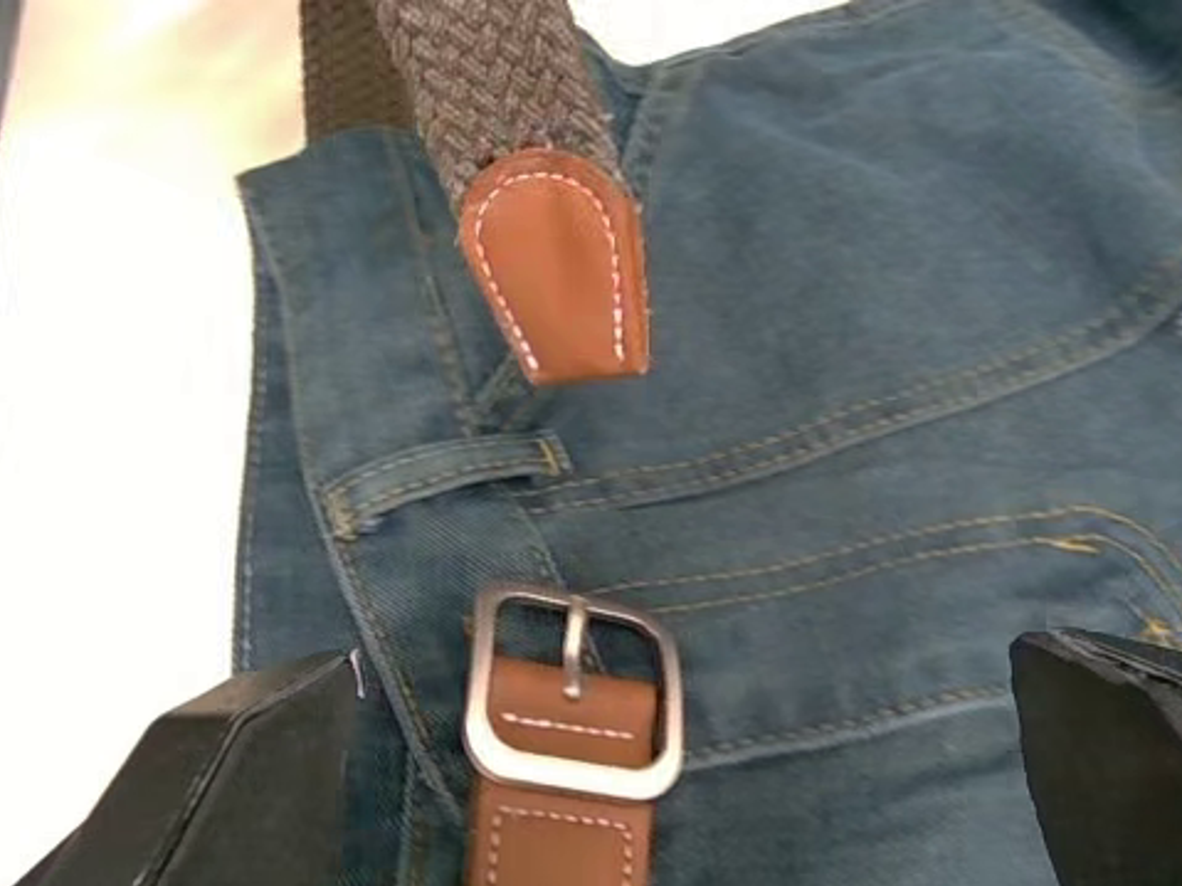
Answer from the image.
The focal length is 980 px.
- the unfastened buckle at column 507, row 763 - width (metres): 0.035
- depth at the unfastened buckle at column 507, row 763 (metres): 0.146
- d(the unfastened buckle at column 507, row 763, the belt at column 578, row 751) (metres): 0.011
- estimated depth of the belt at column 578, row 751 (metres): 0.151
